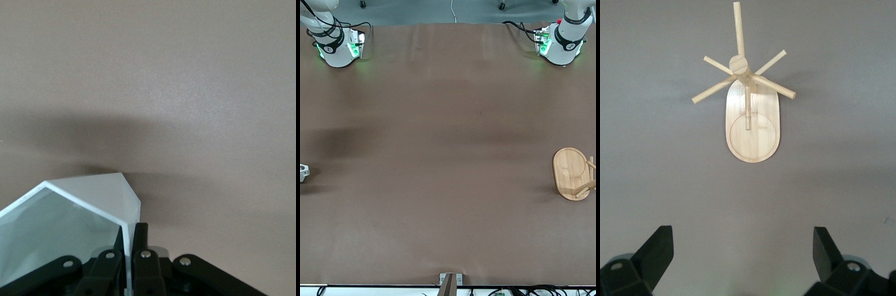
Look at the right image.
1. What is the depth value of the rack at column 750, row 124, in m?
The rack at column 750, row 124 sits about 0.446m away.
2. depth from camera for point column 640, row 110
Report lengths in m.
It's roughly 0.635m from the lens.
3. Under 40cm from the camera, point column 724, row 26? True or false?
False.
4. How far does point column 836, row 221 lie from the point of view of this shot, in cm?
Its depth is about 63.3cm.
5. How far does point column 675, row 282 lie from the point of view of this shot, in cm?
Roughly 69.8cm.
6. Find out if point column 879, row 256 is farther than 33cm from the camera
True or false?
True.
